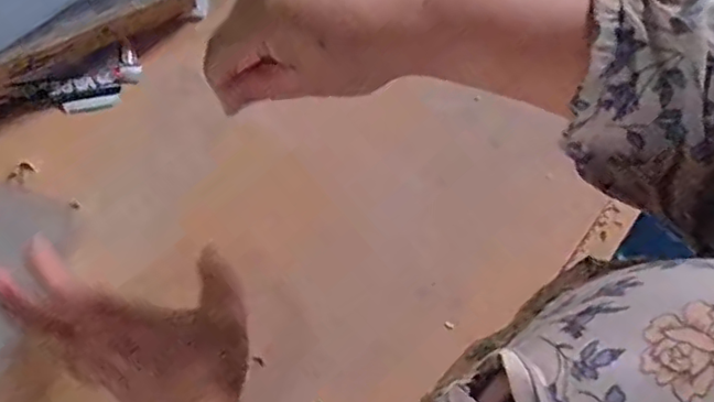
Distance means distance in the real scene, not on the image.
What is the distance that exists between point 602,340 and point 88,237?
0.479 m

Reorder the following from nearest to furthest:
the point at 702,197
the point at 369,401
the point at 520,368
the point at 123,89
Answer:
1. the point at 520,368
2. the point at 702,197
3. the point at 369,401
4. the point at 123,89

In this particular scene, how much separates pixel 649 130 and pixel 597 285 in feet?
0.249

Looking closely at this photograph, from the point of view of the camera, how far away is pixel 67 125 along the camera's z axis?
0.611 m

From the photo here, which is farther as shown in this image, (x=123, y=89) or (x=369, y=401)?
(x=123, y=89)

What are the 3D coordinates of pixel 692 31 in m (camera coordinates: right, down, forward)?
(0.139, -0.070, 0.261)

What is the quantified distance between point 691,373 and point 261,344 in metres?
0.376

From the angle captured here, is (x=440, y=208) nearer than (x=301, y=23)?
No

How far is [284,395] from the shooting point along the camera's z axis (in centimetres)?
51.9

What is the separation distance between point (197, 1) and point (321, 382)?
40.7cm

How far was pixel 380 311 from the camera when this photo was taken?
1.805ft

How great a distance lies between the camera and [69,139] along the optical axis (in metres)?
0.605

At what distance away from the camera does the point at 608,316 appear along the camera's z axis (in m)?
0.246

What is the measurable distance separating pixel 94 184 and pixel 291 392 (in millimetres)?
270

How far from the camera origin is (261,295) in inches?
21.18

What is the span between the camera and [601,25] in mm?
275

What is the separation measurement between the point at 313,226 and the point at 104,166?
214 millimetres

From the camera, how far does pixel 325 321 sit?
1.785 feet

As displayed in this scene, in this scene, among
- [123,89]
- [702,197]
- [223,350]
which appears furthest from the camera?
[123,89]

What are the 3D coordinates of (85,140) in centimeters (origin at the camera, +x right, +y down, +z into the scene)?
(-26.1, -5.8, 60.5)

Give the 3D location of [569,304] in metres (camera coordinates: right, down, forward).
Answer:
(0.093, 0.045, 0.276)

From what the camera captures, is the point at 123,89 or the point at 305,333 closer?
the point at 305,333

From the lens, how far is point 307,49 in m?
0.281
